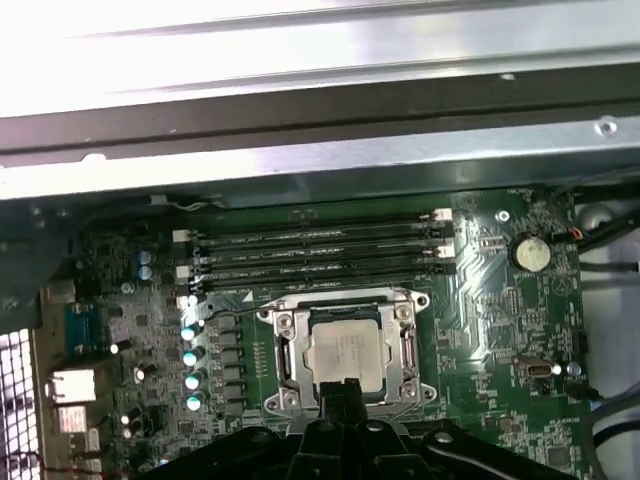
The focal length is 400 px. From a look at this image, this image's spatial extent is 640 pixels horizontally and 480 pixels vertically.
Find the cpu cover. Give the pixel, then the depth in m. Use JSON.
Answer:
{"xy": [285, 354], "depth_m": 0.233}

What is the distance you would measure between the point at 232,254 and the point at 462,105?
0.175 metres

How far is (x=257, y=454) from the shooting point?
0.320 ft

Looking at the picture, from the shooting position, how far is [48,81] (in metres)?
0.267

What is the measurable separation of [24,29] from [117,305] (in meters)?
0.199

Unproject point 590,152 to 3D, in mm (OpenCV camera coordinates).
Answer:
(61, -21, 88)

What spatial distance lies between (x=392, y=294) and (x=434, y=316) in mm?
29

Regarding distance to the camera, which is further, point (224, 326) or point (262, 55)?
point (262, 55)

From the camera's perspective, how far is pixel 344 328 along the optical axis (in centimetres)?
22.9

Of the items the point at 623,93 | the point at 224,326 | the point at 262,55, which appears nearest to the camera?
the point at 623,93

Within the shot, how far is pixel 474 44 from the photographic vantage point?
0.263 meters

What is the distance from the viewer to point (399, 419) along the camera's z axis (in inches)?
9.24

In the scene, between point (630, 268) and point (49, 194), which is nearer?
point (49, 194)

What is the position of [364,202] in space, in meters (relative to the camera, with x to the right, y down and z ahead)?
(0.027, -0.025, 0.234)

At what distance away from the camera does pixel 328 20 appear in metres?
0.262

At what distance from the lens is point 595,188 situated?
24.9 cm

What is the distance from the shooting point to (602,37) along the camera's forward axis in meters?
0.261

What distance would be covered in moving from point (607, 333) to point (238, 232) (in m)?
0.239
